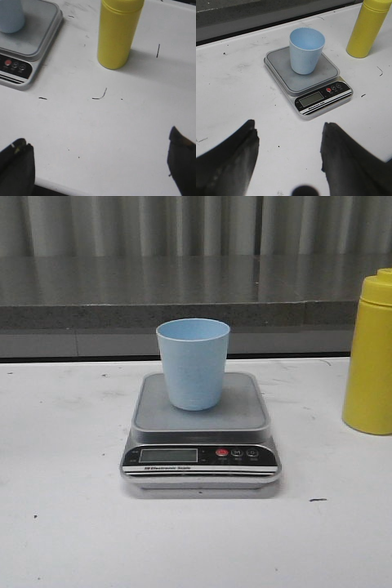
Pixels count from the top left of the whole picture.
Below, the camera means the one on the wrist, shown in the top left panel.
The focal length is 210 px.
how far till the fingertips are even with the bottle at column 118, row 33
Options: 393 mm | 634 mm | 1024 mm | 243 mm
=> 243 mm
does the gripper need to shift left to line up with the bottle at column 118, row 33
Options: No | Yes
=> No
